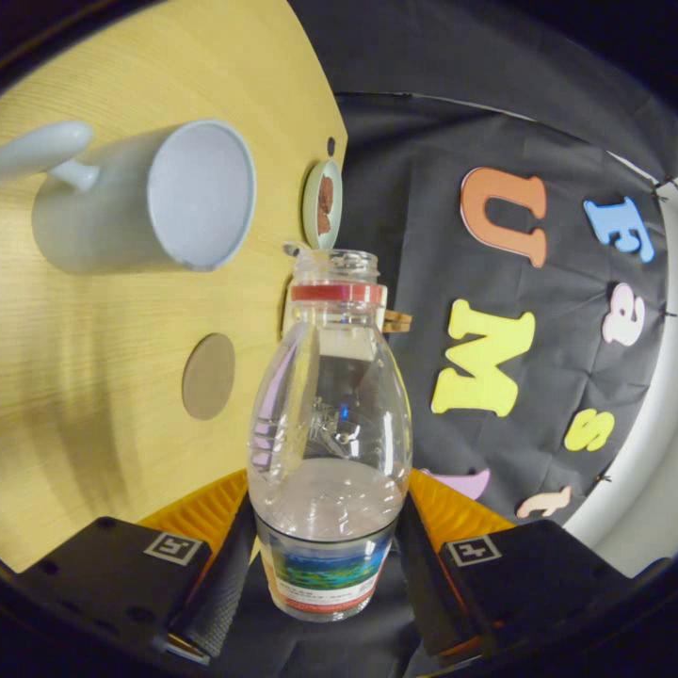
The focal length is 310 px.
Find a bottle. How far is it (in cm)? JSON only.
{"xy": [329, 445], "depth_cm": 9.4}
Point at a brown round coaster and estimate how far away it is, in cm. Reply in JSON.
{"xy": [207, 387], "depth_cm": 36.0}
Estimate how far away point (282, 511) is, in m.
0.09
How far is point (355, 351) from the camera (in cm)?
10.0
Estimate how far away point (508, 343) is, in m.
0.78
